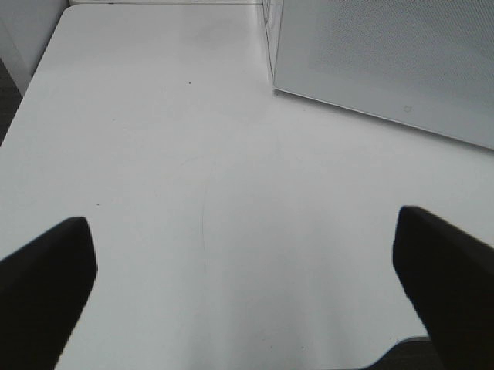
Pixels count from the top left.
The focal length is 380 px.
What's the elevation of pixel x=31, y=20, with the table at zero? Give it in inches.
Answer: 1.8 inches
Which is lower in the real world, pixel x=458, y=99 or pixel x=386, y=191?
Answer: pixel x=386, y=191
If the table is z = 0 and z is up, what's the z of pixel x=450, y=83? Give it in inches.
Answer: 3.3 inches
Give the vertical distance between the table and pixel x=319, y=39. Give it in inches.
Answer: 4.3 inches
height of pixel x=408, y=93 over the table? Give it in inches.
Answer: 2.3 inches
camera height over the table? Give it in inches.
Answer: 13.9 inches
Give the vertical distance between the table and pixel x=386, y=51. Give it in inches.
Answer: 4.3 inches
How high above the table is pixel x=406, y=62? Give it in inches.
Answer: 3.9 inches
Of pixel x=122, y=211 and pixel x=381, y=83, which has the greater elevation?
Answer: pixel x=381, y=83
